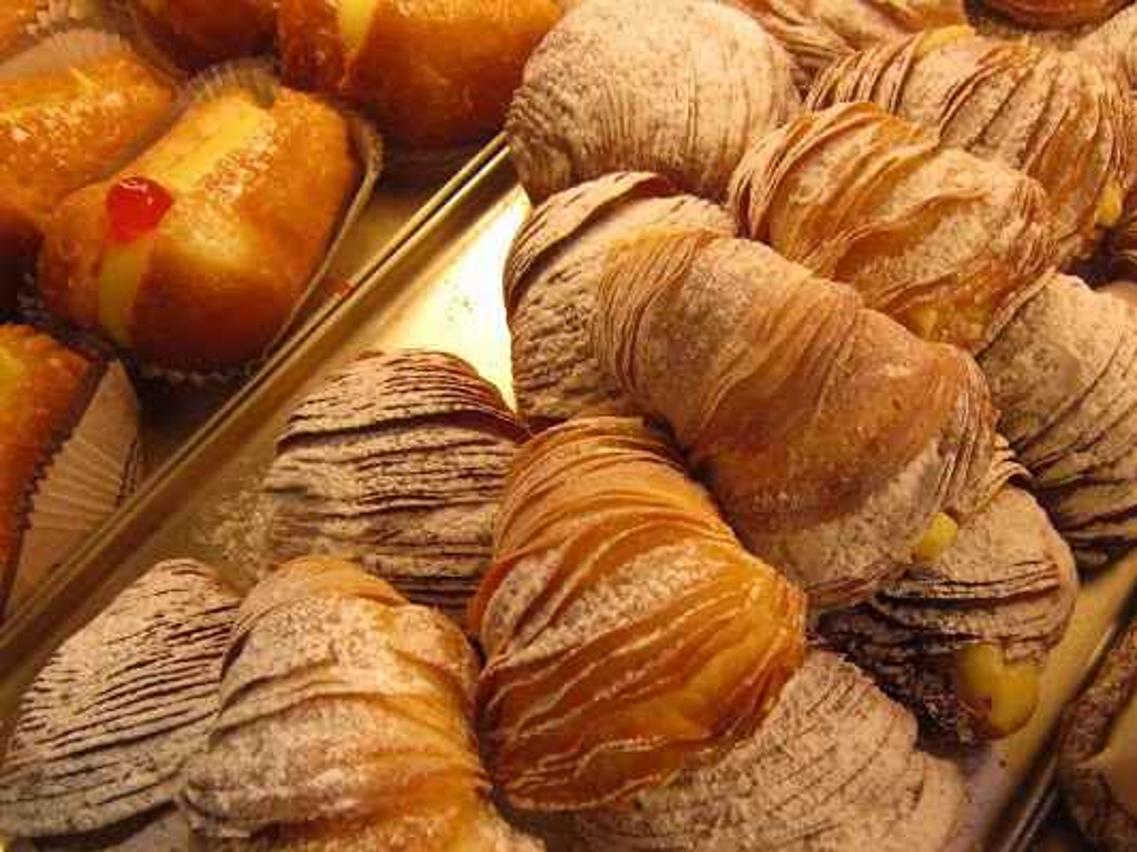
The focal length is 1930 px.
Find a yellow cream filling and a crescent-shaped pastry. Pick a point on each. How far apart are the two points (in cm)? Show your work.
Yellow cream filling: pixel (176, 180), depth ≈ 54.8 cm
Crescent-shaped pastry: pixel (620, 620), depth ≈ 39.1 cm
Gap in the image plane ≈ 17.5 cm
Depth gap = 54.8 − 39.1 = 15.7 cm
Total distance = √(gap in the image plane² + depth gap²) = √(17.5² + 15.7²) = 23.5 cm
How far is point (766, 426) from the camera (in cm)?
41.5
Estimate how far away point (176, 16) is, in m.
0.602
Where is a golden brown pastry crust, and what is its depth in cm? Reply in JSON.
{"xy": [830, 408], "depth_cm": 41.2}
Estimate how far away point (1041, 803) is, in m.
0.474
